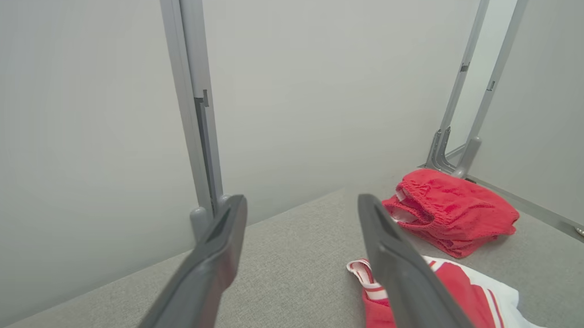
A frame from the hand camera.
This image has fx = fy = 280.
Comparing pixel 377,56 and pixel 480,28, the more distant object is pixel 480,28.
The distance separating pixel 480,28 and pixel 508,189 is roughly 612mm.
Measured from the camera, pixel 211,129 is 616mm away.
